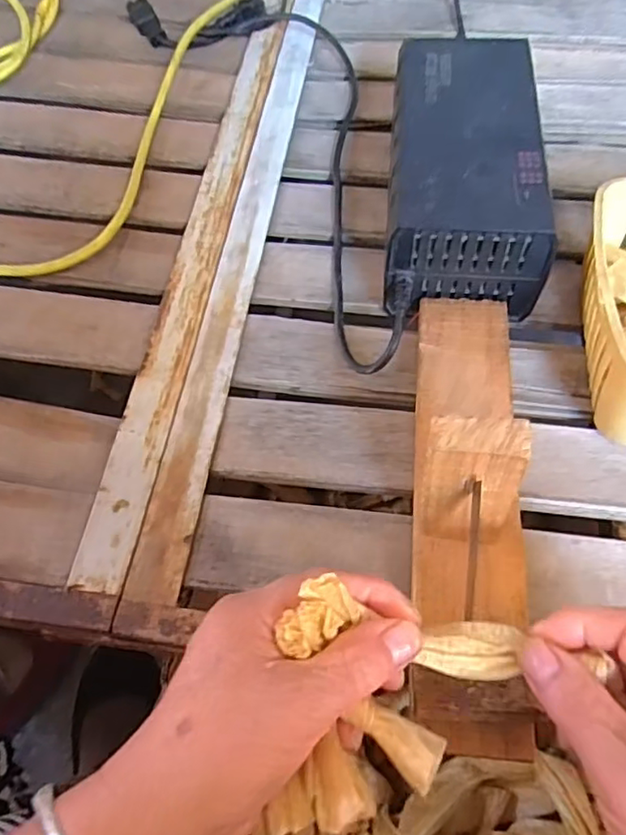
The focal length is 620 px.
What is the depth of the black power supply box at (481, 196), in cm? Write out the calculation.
Endpoints: (525, 39), (513, 321)
True span ≈ 20.9 cm
Span in the image = √((525 - 513)² + (321 - 39)²) = 282 px
Distance = focal length × true span / span in the image = 620 × 20.9 / 282 = 46.0 cm
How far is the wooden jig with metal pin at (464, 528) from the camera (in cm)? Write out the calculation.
Endpoints: (473, 300), (473, 756)
True span ≈ 24.1 cm
Span in the image = 756 - 300 = 456 px
Distance = focal length × true span / span in the image = 620 × 24.1 / 456 = 32.8 cm
